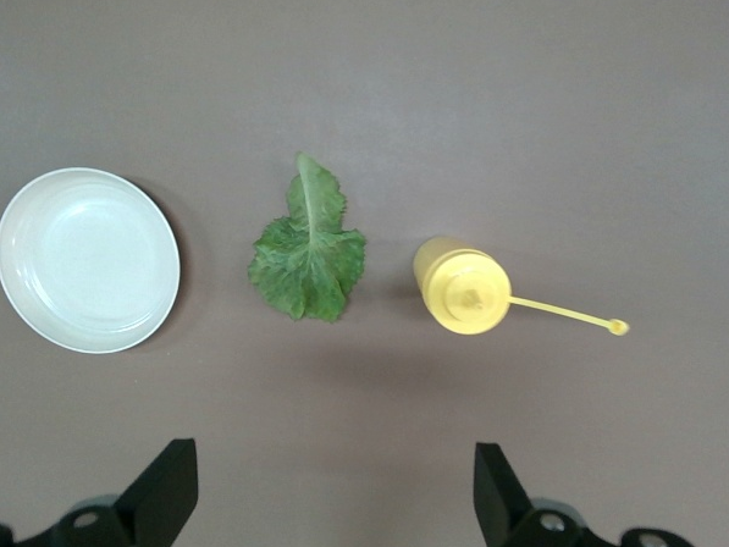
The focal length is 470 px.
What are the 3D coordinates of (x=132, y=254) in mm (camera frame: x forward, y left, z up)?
(516, 252, 21)

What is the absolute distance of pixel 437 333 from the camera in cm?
52.2

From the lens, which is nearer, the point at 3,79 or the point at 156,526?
the point at 156,526

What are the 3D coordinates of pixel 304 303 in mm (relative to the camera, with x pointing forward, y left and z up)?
(505, 64, -32)

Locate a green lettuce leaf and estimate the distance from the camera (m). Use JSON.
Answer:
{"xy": [308, 257], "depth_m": 0.497}

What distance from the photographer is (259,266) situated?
1.648 ft

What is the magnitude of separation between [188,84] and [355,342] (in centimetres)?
32.5

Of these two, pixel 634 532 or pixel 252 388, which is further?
pixel 252 388

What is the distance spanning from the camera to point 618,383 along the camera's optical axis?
1.708 ft

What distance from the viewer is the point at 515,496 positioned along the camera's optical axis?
11.5 centimetres

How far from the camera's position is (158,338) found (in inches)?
21.14

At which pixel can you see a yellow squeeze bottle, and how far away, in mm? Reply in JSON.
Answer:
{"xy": [463, 289], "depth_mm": 341}

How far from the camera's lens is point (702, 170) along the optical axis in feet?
1.583

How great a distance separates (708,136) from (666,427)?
1.054ft

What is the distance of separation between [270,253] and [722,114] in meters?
0.484

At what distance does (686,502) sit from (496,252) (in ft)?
1.237

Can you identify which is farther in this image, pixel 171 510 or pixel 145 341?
pixel 145 341

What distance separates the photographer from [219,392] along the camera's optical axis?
0.544 metres

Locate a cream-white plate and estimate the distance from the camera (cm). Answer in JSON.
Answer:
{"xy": [88, 261], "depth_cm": 51.9}

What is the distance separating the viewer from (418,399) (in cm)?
53.4
